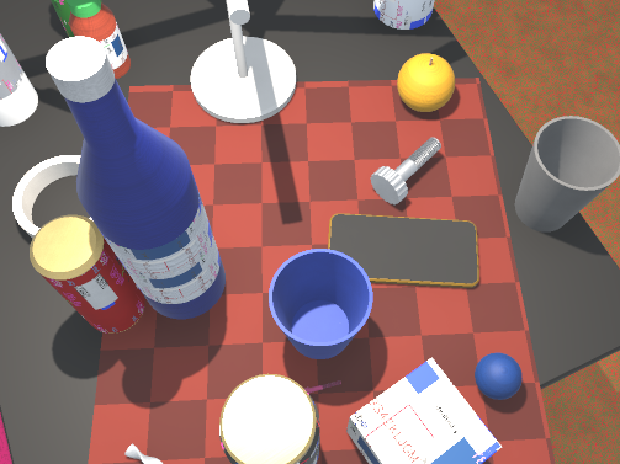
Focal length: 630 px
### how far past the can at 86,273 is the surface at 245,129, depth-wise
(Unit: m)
0.211 meters.

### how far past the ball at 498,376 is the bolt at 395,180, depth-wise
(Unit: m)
0.089 meters.

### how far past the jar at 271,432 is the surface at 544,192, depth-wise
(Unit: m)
0.147 meters.

